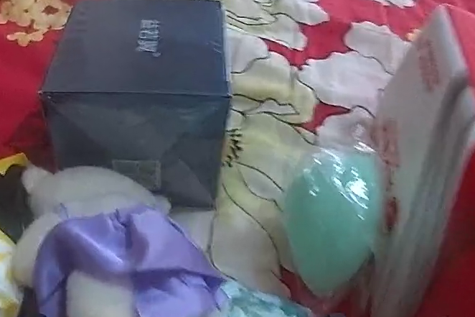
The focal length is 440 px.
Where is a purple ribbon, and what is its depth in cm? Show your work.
Location: (140, 249)
Edges: (37, 253), (219, 287)
Size in pixels = sqrt((219 - 37)**2 + (287 - 253)**2) = 185 px
Real size ~ 5.8 cm
Distance = focal length * real size / size in pixels = 440 * 5.8 / 185 = 13.8 cm
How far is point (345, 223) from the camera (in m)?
0.157
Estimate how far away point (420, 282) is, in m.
0.137
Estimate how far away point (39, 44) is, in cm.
25.5
